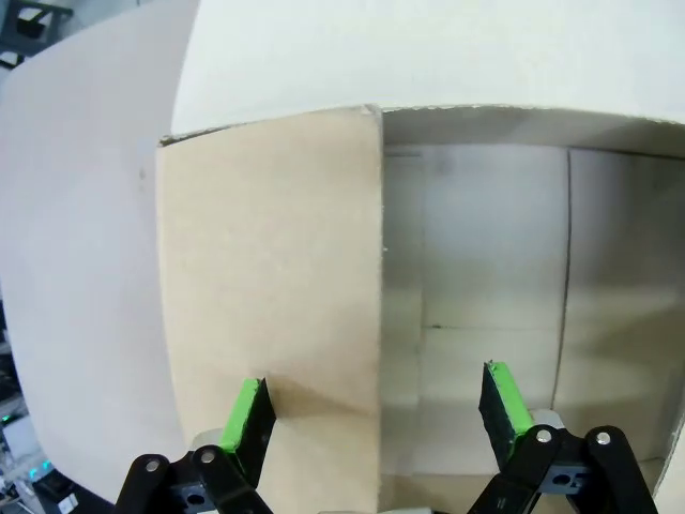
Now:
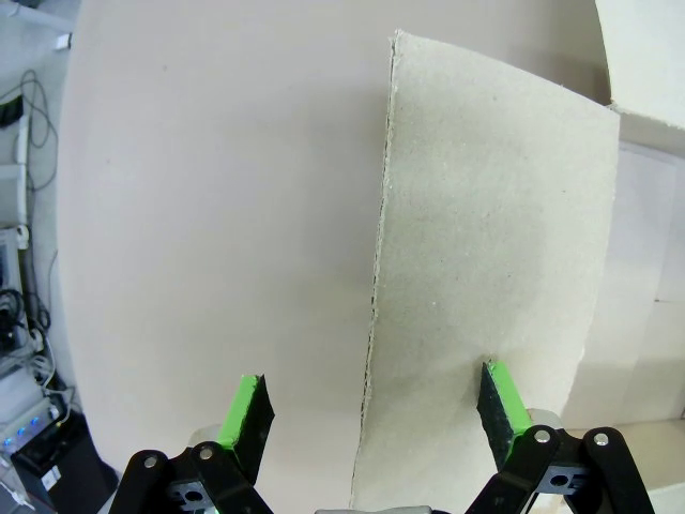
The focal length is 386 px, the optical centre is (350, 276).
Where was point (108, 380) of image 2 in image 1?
[37, 394]
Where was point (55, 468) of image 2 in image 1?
[72, 496]
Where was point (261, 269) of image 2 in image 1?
[90, 308]
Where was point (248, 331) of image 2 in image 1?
[93, 356]
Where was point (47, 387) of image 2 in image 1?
hidden
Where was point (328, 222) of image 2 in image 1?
[117, 270]
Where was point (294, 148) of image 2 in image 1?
[94, 216]
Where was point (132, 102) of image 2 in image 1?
[23, 191]
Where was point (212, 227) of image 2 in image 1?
[64, 279]
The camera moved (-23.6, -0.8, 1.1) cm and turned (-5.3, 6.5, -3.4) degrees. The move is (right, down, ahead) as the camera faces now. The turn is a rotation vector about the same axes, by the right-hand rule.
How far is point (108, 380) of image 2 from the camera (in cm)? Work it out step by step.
Match in image 1: (37, 394)
Lens distortion: too large to triangulate
Estimated depth ≈ 35.2 cm
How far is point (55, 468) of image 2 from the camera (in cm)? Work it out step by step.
Match in image 1: (72, 496)
Lens distortion: too large to triangulate
Estimated depth ≈ 126.9 cm
